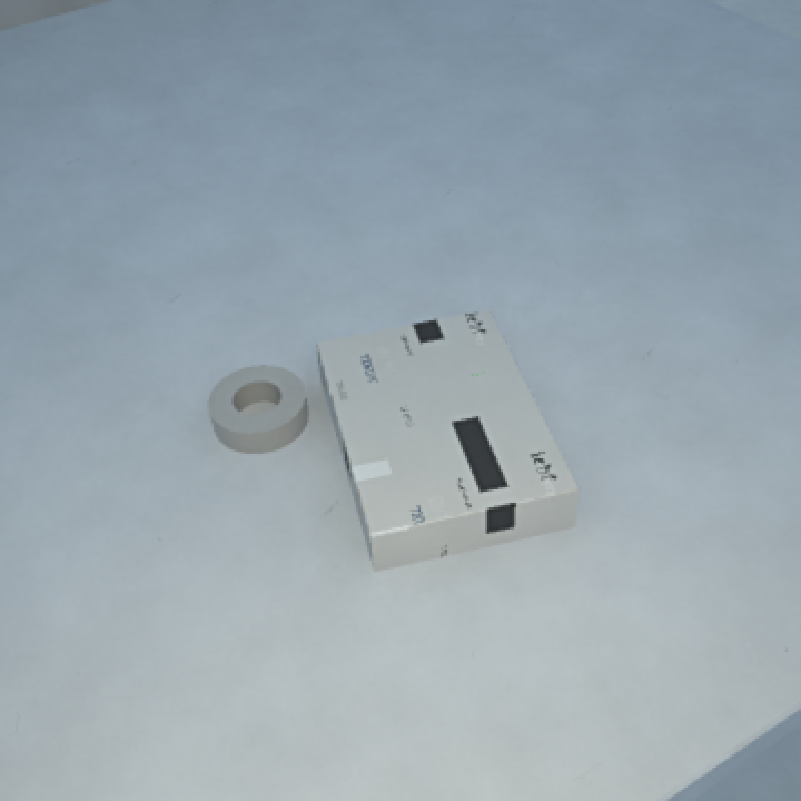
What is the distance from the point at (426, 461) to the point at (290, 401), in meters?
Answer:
0.112
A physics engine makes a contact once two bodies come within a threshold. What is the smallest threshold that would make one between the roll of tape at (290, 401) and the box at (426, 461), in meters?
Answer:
0.014
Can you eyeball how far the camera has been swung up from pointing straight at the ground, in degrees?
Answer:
46
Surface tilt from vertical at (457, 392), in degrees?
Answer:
90
